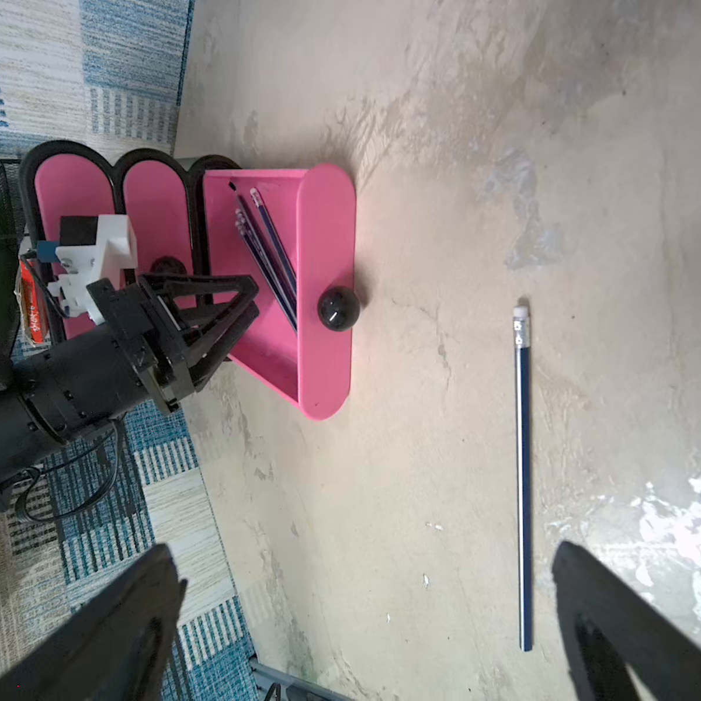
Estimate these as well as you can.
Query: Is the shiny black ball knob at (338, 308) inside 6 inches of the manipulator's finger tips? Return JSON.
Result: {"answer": false}
